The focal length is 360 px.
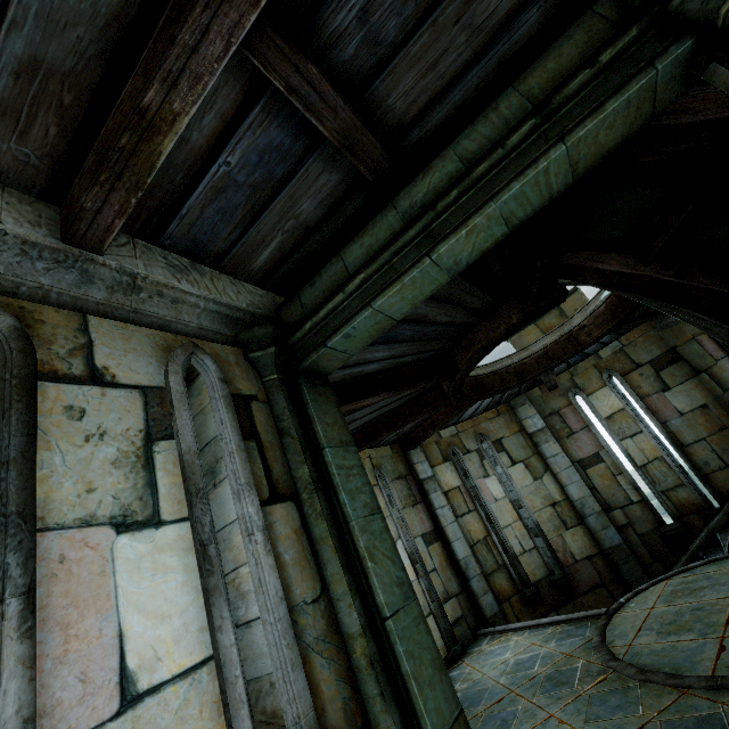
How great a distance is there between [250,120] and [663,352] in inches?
388

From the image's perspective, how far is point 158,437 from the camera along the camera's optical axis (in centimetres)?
187

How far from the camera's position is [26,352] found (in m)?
1.60

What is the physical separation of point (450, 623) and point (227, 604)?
22.8 feet

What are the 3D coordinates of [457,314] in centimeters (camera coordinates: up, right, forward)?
(61, 113, 445)

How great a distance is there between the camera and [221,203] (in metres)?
2.35

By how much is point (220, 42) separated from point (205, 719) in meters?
2.64

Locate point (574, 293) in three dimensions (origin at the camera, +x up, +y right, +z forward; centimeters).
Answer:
(190, 559, 970)

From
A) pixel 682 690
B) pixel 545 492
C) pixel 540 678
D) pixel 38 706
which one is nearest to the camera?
pixel 38 706

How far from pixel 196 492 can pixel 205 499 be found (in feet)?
0.19

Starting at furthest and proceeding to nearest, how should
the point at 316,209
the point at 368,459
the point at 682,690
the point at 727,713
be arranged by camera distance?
the point at 368,459 > the point at 682,690 > the point at 727,713 > the point at 316,209

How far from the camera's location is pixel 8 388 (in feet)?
4.88

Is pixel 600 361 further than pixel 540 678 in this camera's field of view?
Yes

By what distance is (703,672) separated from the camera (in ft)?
11.6

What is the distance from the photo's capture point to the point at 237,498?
6.59 feet

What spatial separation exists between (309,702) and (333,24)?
321 cm

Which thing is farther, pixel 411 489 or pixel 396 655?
pixel 411 489

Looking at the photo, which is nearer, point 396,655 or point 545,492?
point 396,655

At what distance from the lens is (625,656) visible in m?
4.35

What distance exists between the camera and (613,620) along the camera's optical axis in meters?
5.37

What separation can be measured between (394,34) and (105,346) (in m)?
2.27

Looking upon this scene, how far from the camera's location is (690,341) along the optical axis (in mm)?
8328

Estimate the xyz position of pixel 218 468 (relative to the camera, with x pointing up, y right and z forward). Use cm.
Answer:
(-60, -85, 211)
